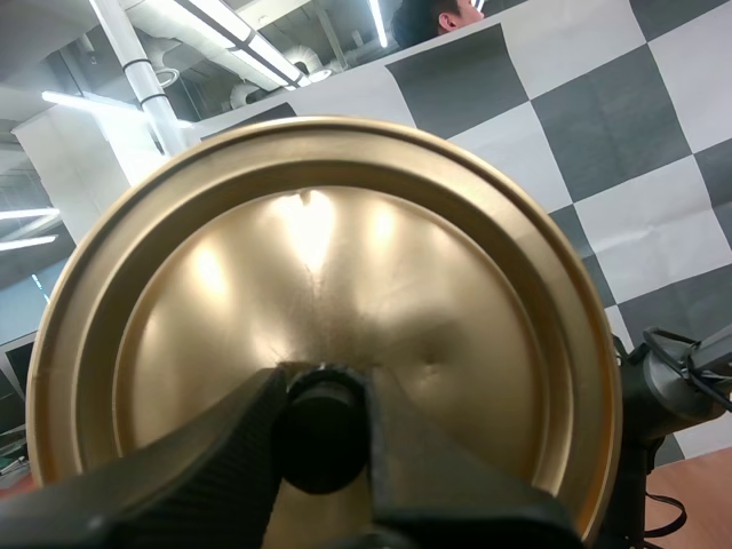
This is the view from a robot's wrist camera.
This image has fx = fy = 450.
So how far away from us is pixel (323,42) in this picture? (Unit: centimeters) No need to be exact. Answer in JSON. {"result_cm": 442}
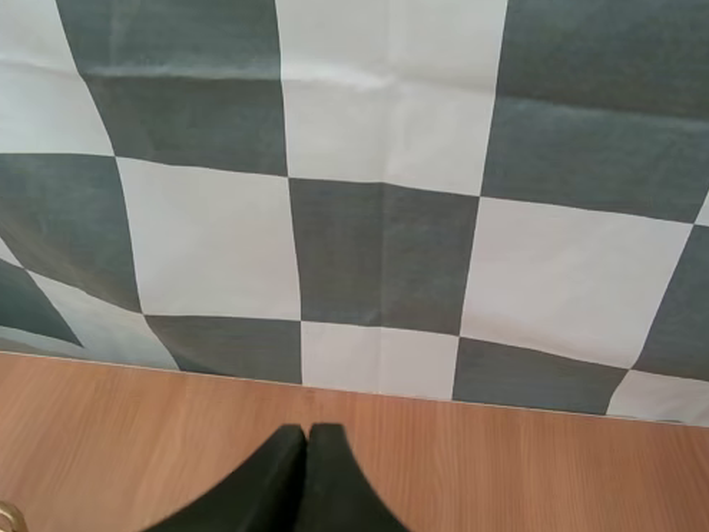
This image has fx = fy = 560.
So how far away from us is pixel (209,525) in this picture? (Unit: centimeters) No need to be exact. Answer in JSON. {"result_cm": 7}
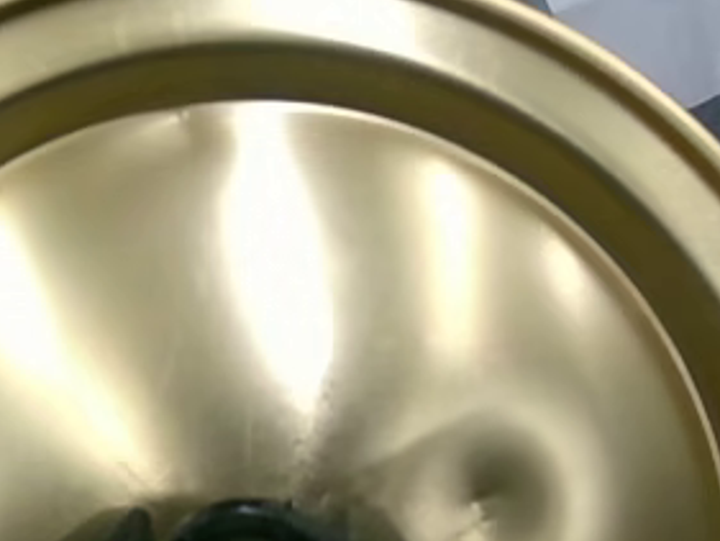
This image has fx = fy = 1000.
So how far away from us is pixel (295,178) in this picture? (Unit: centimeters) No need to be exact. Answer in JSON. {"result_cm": 15}
